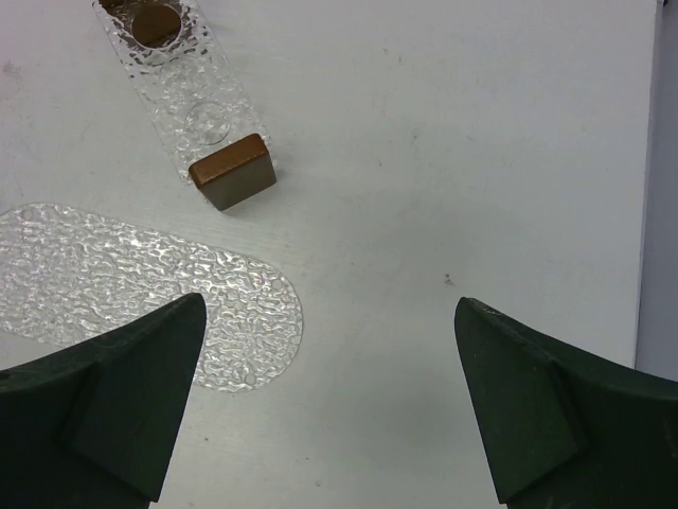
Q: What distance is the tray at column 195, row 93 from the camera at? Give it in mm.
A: The camera is 390 millimeters from the tray at column 195, row 93.
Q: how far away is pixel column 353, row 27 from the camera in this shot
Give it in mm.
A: Roughly 408 millimeters.
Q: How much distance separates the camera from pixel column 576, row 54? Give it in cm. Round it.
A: The depth is 42 centimeters.
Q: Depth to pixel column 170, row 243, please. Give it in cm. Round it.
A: Close to 37 centimeters.
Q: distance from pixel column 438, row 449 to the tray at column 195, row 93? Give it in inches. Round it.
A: Straight line: 15 inches.
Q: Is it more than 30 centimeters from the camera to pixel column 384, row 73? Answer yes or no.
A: yes
